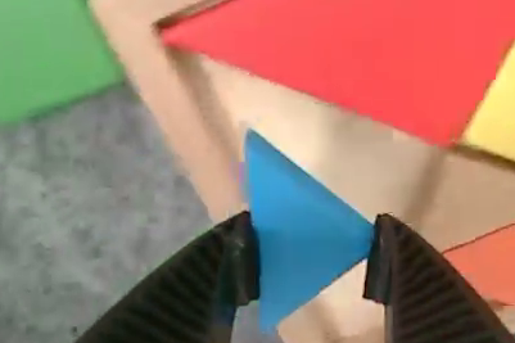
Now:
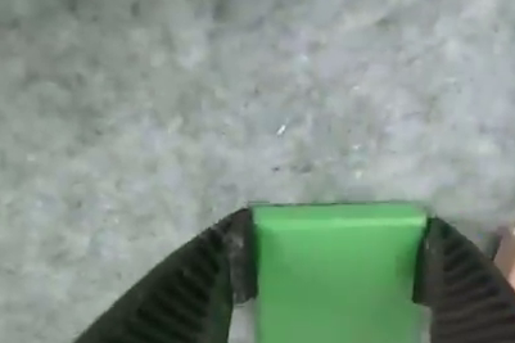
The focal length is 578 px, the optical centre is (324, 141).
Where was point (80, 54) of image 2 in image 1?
out of view
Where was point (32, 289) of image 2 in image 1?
out of view
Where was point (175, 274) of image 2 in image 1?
on the gripper
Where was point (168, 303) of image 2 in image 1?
on the gripper
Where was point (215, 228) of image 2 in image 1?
on the gripper
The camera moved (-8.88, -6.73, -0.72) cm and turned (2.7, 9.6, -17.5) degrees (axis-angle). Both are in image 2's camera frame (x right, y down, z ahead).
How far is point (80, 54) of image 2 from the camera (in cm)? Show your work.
Match in image 1: out of view, so can't triangulate
Estimated depth ~ 10.6 cm
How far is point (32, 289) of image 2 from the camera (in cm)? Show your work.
Match in image 1: out of view, so can't triangulate
Estimated depth ~ 12.6 cm
